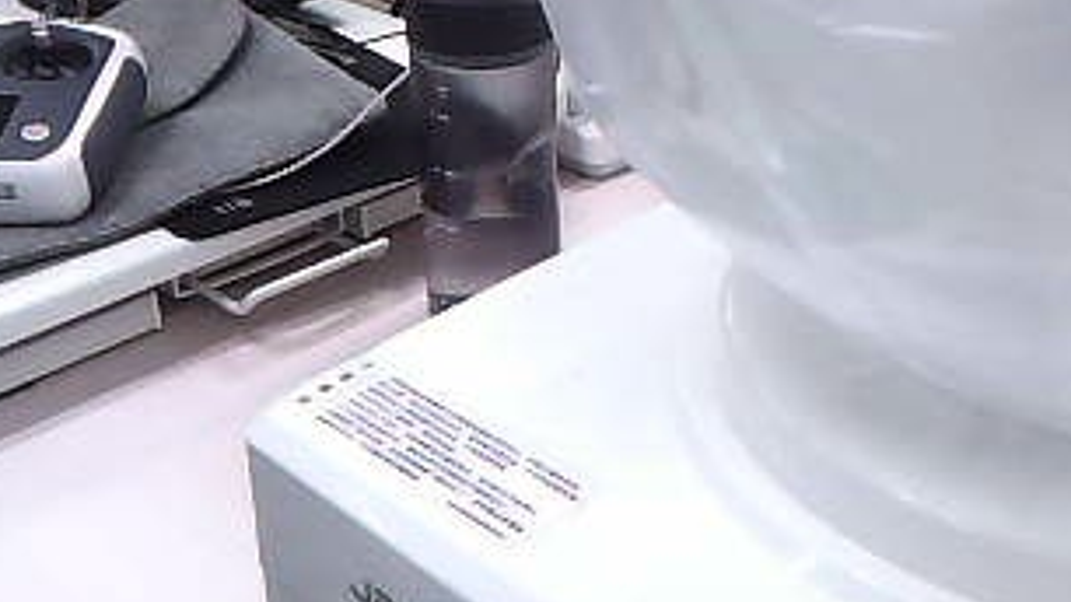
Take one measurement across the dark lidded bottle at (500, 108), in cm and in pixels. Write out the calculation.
Actual size ≈ 6.4 cm
Edges: (422, 114), (555, 104)
Size in pixels = √((555 - 422)² + (114 - 104)²) = 133 px
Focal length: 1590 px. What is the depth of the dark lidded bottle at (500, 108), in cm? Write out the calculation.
Distance from the camera = focal length · actual size / size in pixels = 1590 · 6.4 / 133 = 76.5 cm
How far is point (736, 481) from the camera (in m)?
0.333
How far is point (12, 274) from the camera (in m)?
0.758
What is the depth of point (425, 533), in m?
0.330
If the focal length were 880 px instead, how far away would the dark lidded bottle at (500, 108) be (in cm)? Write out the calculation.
Distance from the camera = focal length · actual size / size in pixels = 880 · 6.4 / 133 = 42.3 cm
